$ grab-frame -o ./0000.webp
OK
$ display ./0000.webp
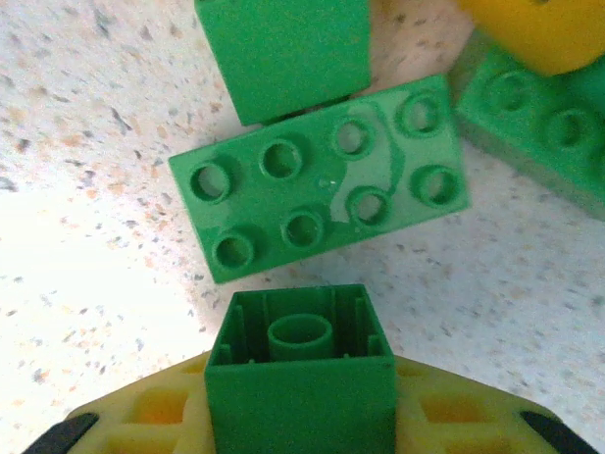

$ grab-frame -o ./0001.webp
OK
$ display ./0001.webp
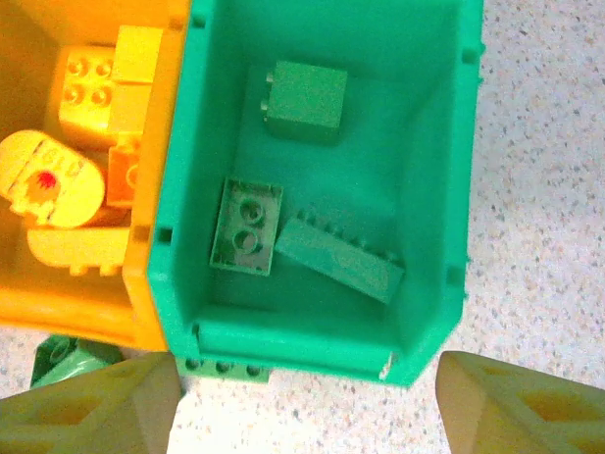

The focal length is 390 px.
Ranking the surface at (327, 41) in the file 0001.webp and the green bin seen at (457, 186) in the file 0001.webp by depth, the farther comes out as the surface at (327, 41) in the file 0001.webp.
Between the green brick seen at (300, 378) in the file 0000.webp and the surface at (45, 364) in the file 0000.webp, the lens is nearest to the green brick seen at (300, 378) in the file 0000.webp.
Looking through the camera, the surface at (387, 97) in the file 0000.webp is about 8.3 cm away.
